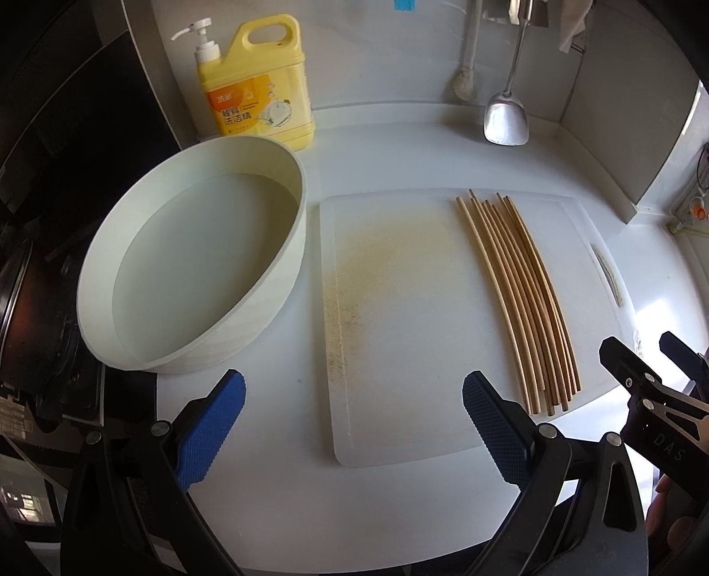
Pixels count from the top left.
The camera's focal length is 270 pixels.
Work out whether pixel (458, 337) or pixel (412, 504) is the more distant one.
pixel (458, 337)
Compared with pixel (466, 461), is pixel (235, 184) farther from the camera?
yes
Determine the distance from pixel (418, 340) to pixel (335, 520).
6.6 inches
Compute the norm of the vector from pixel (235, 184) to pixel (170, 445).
12.7 inches
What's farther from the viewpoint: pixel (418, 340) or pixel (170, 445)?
pixel (418, 340)
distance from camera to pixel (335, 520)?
6.4 inches
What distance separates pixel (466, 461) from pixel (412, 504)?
2.1 inches
